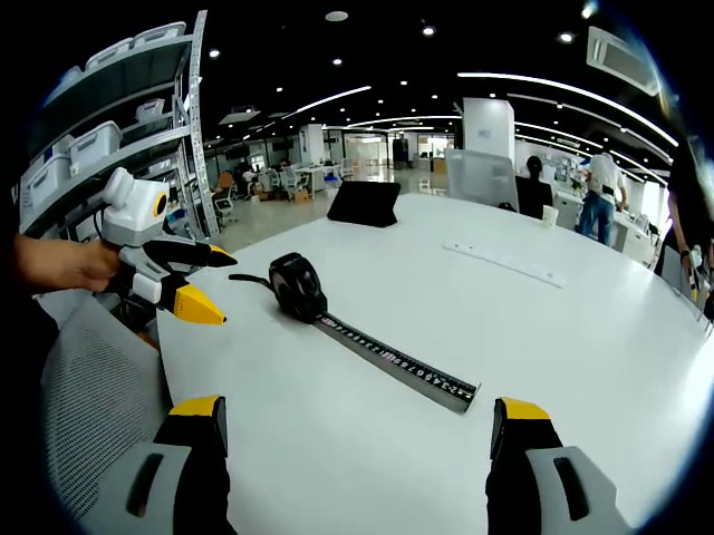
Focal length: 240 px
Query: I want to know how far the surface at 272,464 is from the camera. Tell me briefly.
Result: It's roughly 6.4 inches from the lens.
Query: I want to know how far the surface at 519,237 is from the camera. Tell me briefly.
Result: It's roughly 23.3 inches from the lens.
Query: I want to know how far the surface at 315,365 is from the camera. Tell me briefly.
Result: It's roughly 10.8 inches from the lens.
